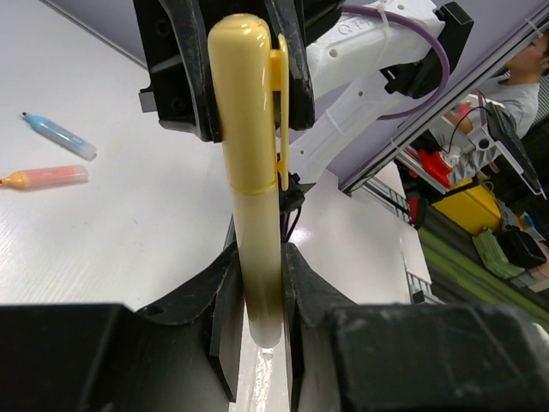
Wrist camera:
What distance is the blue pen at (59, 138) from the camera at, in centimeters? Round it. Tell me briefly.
The camera sees the blue pen at (59, 138) at a depth of 48 cm.
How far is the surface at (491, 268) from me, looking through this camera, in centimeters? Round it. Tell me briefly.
The surface at (491, 268) appears at a camera distance of 392 cm.
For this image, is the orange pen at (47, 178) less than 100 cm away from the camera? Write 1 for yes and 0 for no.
1
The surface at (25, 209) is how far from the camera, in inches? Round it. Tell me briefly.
The surface at (25, 209) sits 16 in from the camera.
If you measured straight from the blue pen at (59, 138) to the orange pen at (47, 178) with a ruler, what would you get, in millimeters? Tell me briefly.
The blue pen at (59, 138) and the orange pen at (47, 178) are 79 mm apart.
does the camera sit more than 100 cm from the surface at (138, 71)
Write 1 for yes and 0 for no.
0
